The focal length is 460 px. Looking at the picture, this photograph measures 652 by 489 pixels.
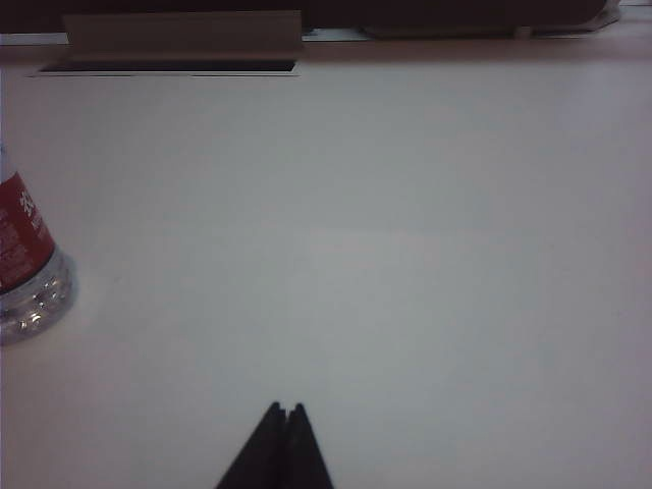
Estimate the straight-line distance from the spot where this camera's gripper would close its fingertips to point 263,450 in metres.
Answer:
0.01

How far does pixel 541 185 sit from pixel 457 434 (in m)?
0.23

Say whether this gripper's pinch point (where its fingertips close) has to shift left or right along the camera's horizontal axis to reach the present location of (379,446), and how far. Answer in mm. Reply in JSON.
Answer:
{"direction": "right", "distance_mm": 30}

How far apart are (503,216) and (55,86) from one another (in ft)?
1.95

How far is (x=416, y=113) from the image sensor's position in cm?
49.3

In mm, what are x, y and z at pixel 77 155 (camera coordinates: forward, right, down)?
(451, -246, -85)

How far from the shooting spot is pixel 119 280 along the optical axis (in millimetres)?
305

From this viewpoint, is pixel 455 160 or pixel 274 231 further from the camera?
pixel 455 160

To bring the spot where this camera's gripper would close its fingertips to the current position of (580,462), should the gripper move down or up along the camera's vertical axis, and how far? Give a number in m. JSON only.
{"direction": "down", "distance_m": 0.057}

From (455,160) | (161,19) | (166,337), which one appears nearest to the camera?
(166,337)

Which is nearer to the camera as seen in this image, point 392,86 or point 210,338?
point 210,338

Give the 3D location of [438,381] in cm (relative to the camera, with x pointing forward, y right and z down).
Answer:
(23.3, 5.4, 7.0)

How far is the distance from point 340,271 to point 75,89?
500mm

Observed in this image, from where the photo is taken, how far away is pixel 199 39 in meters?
0.70

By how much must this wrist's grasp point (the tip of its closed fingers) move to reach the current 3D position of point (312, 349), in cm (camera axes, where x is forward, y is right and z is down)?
(15.7, -0.2, 2.1)

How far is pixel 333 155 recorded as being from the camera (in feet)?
1.41

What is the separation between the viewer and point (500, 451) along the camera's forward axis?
20.4cm

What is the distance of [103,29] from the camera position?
27.59 inches

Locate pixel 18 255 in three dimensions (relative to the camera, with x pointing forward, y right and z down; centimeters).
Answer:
(24.3, -16.4, 0.6)

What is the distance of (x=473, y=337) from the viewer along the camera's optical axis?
10.00 inches

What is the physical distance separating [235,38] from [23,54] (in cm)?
36.0

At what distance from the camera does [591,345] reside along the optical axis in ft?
0.81

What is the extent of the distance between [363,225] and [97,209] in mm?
215

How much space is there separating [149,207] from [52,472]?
21.4 cm

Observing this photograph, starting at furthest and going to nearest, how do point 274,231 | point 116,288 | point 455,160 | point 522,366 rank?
point 455,160 → point 274,231 → point 116,288 → point 522,366

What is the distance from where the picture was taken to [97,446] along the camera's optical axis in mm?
214

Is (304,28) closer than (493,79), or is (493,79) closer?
(493,79)
